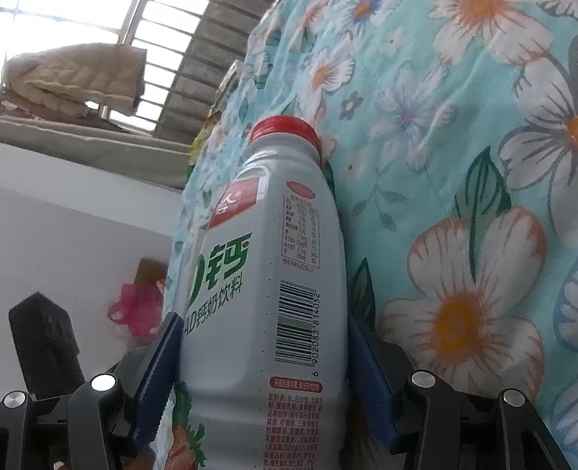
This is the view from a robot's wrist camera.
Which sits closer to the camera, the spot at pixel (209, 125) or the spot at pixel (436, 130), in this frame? The spot at pixel (436, 130)
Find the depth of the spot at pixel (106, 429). ~59 millimetres
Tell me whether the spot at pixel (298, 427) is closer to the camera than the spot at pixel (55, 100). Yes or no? Yes
